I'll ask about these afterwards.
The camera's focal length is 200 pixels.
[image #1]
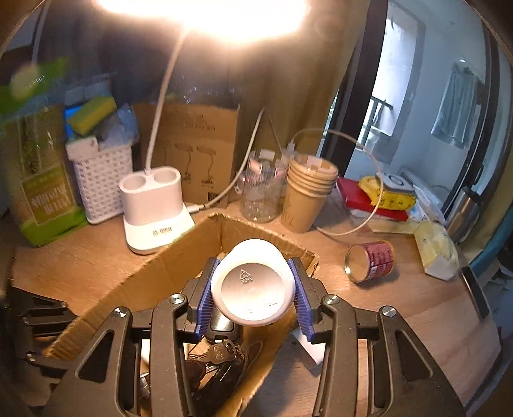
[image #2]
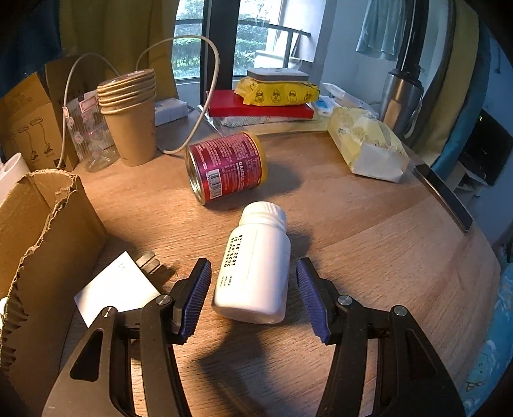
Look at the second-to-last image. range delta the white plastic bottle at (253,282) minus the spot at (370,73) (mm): -264
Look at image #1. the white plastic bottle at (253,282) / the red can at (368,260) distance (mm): 201
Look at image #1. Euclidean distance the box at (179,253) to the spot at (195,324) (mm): 132
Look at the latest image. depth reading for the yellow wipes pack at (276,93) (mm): 273
